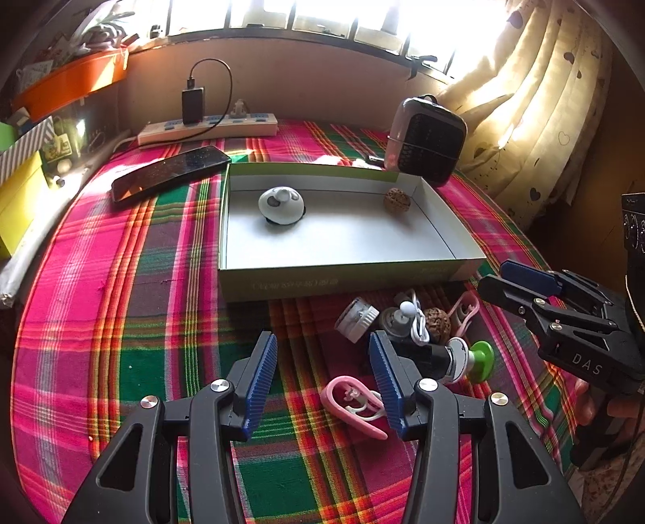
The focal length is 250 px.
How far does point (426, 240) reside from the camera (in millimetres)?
258

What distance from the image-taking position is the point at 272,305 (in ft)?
0.566

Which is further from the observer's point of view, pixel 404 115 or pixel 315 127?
pixel 315 127

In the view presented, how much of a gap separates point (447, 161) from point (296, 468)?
15.83 inches

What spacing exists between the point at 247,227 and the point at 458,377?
20.8 centimetres

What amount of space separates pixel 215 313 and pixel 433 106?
365 millimetres

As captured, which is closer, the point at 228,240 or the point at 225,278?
the point at 225,278

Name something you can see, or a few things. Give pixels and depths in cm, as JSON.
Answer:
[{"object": "charger", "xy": [193, 105], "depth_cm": 30.4}, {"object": "brown walnut", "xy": [396, 199], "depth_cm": 26.1}, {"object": "phone", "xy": [169, 172], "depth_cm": 24.1}, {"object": "panda-faced white ball", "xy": [281, 204], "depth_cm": 21.9}, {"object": "green knob", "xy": [482, 361], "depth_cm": 14.4}, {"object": "shallow green-edged box", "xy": [323, 278], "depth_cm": 16.7}]

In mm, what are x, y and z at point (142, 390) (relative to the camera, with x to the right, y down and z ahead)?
(-112, 73, 112)

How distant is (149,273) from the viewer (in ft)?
0.546

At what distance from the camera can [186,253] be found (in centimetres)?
18.6

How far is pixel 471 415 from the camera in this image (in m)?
0.061

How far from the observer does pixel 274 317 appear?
167 millimetres

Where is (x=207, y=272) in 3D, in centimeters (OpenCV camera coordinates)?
(-9.0, -0.1, 17.9)

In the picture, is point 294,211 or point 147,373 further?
point 294,211

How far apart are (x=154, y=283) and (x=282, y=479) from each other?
0.536 ft

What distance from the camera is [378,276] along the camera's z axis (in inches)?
7.06

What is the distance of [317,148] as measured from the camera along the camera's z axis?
373 millimetres
